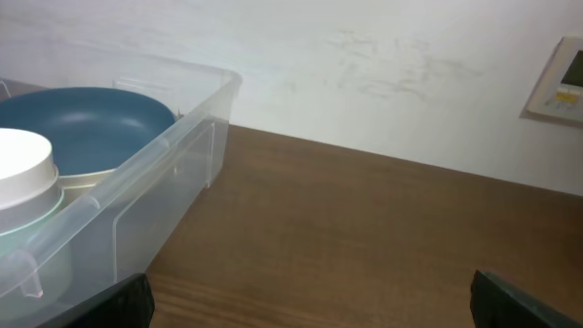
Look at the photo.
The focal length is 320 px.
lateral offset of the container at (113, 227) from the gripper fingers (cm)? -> left: 12.8 cm
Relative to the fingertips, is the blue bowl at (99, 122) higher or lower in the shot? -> higher
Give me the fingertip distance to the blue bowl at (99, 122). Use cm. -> 44.7 cm
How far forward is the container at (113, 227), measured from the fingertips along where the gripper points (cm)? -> 10.3 cm
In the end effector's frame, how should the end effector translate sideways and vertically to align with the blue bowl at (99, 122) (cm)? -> left: 28.1 cm and down: 4.2 cm
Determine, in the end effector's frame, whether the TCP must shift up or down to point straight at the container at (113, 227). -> down
